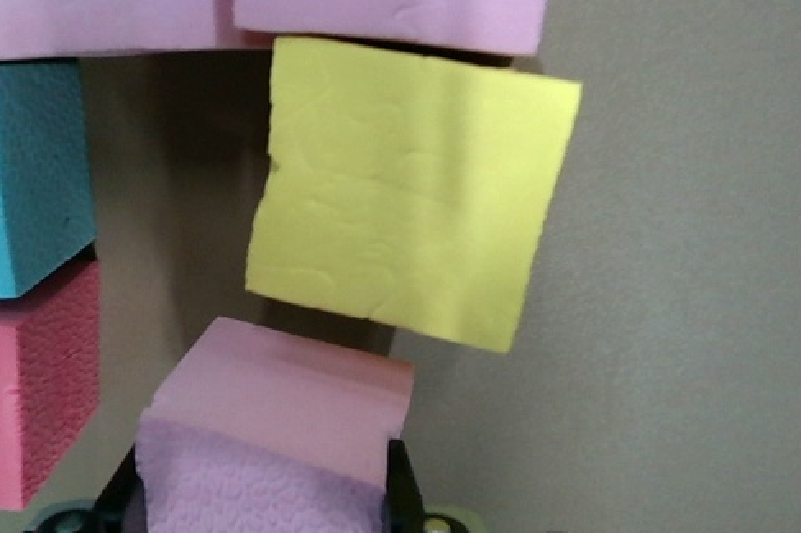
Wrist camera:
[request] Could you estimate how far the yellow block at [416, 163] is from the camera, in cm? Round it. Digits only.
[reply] 13
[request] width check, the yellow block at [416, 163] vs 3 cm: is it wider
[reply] Yes.
